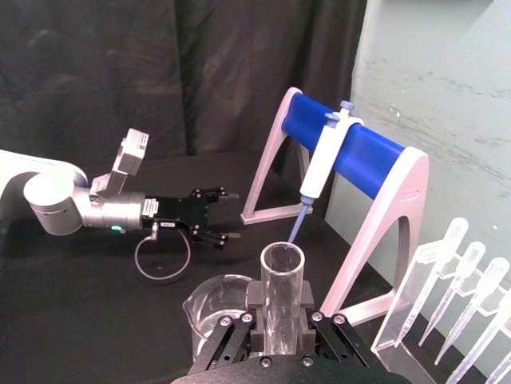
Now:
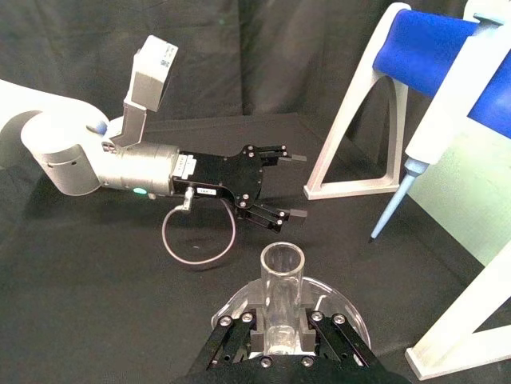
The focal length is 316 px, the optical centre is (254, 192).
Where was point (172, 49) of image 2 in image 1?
[144, 136]
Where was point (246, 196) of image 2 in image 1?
[197, 226]
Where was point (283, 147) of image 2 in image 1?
[222, 188]
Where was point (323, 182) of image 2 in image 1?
[255, 209]
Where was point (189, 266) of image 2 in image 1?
[157, 282]
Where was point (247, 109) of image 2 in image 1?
[190, 150]
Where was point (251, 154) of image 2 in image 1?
[198, 195]
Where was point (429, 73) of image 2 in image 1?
[313, 138]
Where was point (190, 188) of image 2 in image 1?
[155, 223]
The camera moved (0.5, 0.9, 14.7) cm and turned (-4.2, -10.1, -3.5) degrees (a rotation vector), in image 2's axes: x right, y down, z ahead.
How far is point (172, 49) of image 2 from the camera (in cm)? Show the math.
Same point in image 1: (144, 136)
Lens distortion: small
Without the rotation = (144, 136) rotated by (4.2, 10.1, 3.5) degrees = (206, 110)
Disparity in y = 110 - 49 = 61 px
Pixels from centre = 110 - 192 = -82 px
Depth = (focal length · move down - pixels from centre · move ahead) / disparity = (316 · 0.9 - (-82) · 14.7) / 61 = (284.4 - (-1205.4)) / 61 = 1489.8 / 61 = 24.4 cm
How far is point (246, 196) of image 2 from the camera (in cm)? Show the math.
Same point in image 1: (197, 226)
Lens distortion: small
Without the rotation = (197, 226) rotated by (4.2, 10.1, 3.5) degrees = (252, 201)
Disparity in x = 252 - 246 = 6 px, too small to triangulate
Depth by eye ≈ 33.2 cm
